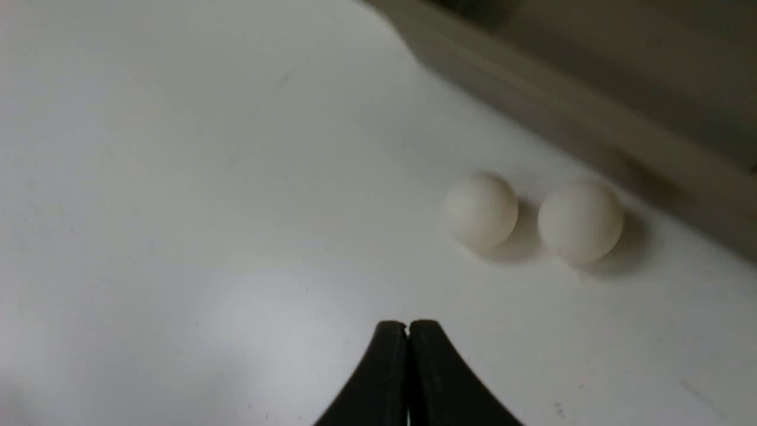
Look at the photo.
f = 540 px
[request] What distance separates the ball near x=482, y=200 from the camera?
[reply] 262 mm.
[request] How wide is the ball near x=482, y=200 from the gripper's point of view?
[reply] 37 mm.
